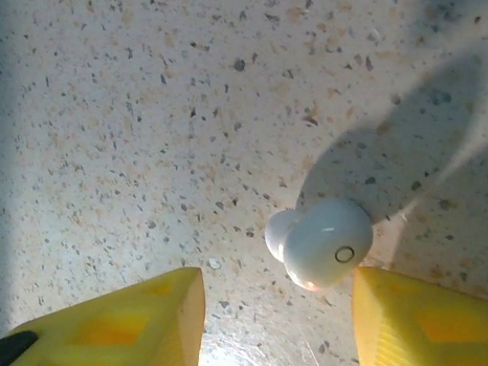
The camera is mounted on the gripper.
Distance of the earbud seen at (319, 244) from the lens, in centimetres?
8.6

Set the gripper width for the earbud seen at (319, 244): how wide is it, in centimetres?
1.7

